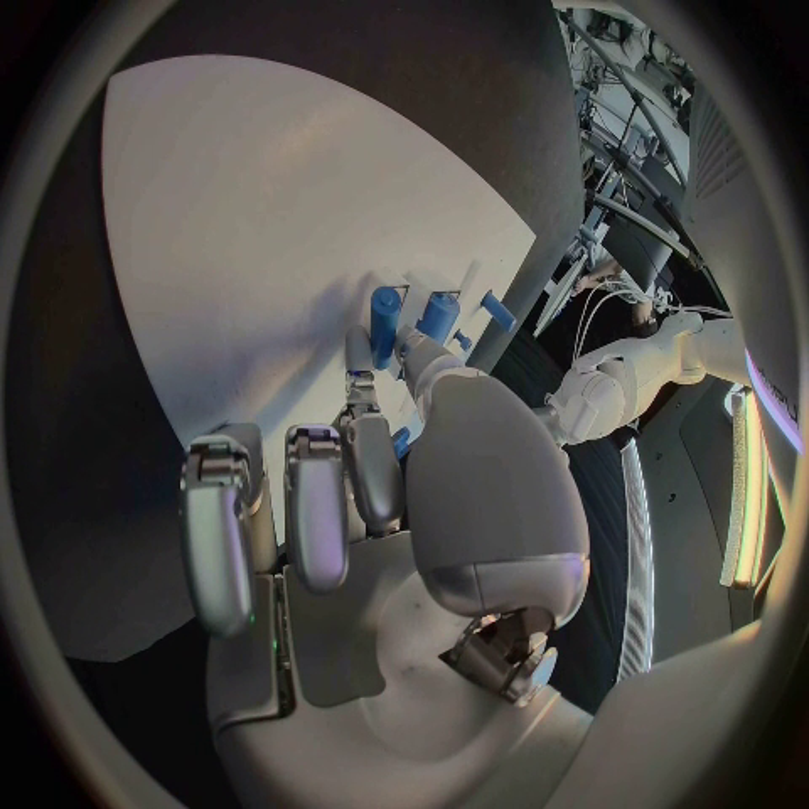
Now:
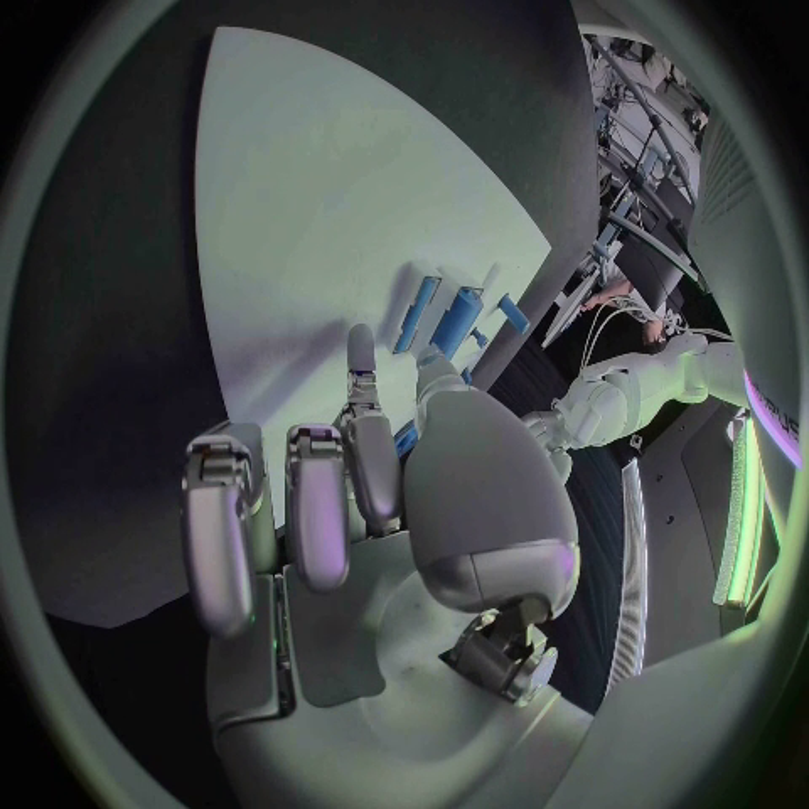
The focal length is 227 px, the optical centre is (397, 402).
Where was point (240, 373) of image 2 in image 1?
[197, 416]
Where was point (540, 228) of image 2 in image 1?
[521, 217]
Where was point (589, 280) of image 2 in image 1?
[577, 265]
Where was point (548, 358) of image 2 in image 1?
[541, 346]
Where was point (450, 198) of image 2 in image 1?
[412, 194]
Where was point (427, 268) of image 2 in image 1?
[391, 277]
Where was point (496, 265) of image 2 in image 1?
[475, 261]
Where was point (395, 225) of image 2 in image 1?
[347, 234]
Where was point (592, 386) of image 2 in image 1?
[586, 378]
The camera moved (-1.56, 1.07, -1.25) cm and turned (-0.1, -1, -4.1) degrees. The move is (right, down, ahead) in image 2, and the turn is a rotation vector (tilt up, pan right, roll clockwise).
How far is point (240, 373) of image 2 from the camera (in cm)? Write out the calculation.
Match in image 1: (197, 416)
Lens distortion: too large to triangulate
Depth by eye ≈ 10.0 cm
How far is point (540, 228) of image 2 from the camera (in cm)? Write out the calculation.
Match in image 1: (521, 217)
Lens distortion: too large to triangulate
Depth by eye ≈ 20.7 cm
